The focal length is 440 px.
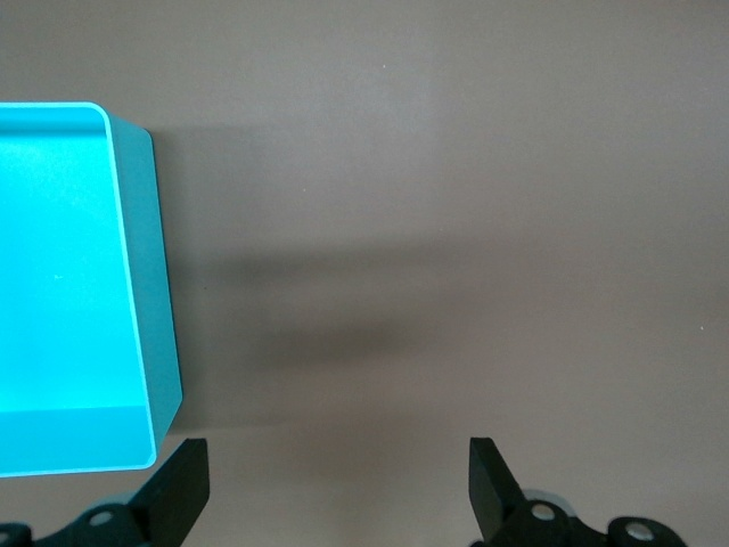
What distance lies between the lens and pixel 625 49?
0.444 m

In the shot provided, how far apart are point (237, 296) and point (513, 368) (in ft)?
1.075

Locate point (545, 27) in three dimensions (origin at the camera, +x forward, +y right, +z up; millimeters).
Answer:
(434, 175, 248)

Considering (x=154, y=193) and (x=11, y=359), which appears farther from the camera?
(x=11, y=359)

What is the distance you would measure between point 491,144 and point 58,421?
0.550 m

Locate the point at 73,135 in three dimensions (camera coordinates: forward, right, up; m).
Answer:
(0.427, -0.288, 0.140)

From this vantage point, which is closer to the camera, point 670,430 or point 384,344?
point 384,344

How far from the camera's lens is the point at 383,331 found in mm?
498

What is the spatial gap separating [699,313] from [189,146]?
60.4cm

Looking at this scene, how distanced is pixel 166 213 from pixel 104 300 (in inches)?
4.69

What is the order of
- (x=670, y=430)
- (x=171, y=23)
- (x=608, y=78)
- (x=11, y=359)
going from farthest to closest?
(x=670, y=430)
(x=11, y=359)
(x=608, y=78)
(x=171, y=23)

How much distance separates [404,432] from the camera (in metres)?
0.532

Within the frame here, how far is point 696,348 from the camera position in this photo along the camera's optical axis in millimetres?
531

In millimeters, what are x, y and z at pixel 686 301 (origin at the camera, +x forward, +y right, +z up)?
(515, 375, -27)

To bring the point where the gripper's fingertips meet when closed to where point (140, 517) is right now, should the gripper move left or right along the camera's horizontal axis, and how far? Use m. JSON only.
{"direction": "left", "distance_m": 0.047}

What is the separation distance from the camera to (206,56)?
42.0 centimetres

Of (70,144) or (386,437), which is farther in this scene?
(386,437)

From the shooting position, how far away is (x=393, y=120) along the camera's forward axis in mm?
445

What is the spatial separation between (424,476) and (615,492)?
0.259 meters

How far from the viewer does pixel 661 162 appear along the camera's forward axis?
474mm

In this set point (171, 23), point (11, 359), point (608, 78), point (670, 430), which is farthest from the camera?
point (670, 430)

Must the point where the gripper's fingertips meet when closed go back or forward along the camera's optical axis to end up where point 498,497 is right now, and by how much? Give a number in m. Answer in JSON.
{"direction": "back", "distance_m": 0.050}

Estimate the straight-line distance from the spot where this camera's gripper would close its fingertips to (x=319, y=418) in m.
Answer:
0.373

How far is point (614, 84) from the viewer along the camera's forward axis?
1.480ft

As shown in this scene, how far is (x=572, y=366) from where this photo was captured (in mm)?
525

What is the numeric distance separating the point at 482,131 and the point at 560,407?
342 millimetres

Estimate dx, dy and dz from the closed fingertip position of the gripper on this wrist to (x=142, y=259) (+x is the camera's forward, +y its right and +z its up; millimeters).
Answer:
(236, -195, 80)
